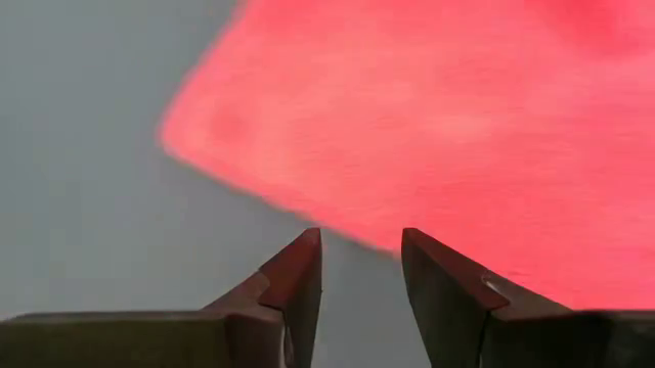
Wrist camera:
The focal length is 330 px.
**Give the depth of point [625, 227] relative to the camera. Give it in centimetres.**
Around 14 cm.

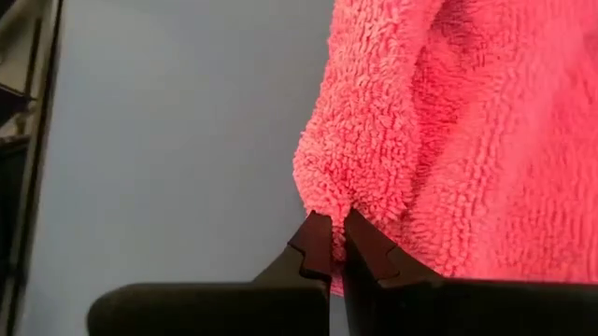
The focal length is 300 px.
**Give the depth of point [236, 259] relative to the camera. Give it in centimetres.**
Around 15 cm.

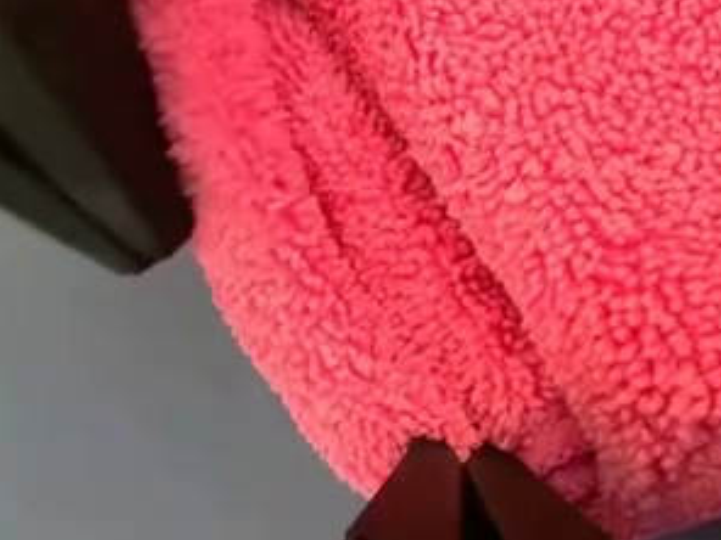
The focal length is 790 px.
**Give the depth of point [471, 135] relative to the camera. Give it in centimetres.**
Around 12 cm.

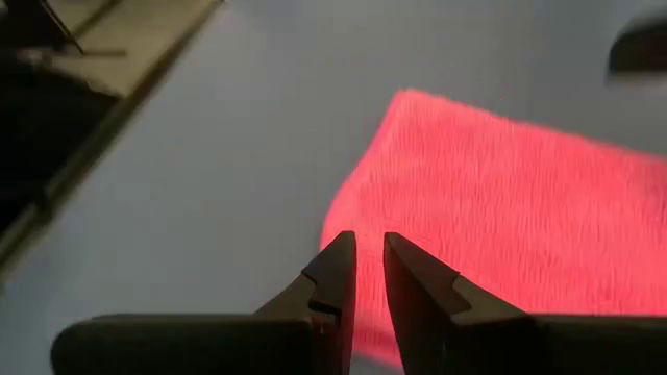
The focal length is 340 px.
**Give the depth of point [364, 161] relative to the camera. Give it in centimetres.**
Around 21 cm.

